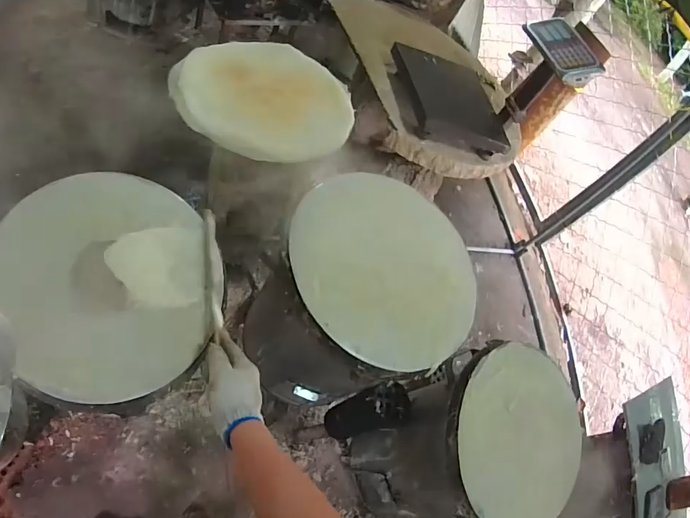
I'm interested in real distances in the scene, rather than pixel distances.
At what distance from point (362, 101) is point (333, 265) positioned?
98.8cm

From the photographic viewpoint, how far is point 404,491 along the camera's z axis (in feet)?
2.955

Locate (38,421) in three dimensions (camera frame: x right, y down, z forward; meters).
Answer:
(-0.913, 0.505, 1.084)

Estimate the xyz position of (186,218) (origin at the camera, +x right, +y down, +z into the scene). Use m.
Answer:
(-0.258, -0.068, 0.711)

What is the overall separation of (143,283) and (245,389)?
242 mm

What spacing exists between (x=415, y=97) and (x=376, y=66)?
0.790 ft

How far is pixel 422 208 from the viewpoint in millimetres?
867

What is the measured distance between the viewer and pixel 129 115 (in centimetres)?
185.8

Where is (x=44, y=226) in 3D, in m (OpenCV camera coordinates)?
(-0.461, -0.058, 0.589)

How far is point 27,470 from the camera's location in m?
0.992

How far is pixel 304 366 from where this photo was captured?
1050mm

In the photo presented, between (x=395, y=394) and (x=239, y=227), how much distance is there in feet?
2.160

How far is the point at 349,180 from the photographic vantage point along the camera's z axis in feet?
2.806

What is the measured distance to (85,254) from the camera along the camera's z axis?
60.7cm

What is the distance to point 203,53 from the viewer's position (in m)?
0.911

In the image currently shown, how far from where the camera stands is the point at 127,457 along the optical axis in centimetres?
117.4
